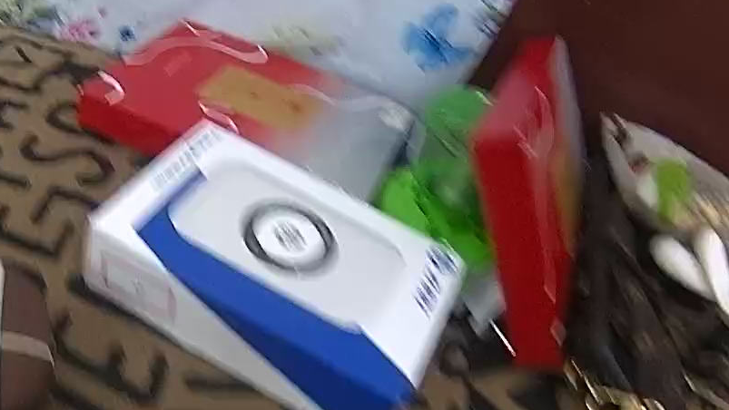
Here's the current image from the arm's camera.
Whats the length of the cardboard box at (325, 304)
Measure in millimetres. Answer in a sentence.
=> The actual length of the cardboard box at (325, 304) is close to 117 mm.
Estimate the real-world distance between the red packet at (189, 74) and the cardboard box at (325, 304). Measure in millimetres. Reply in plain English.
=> Straight-line distance, the red packet at (189, 74) to the cardboard box at (325, 304): 150 mm.
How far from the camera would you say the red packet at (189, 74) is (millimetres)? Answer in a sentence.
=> The red packet at (189, 74) has a depth from the camera of 304 mm.
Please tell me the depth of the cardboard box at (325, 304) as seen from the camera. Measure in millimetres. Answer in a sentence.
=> Measured from the camera, the cardboard box at (325, 304) is 215 mm away.
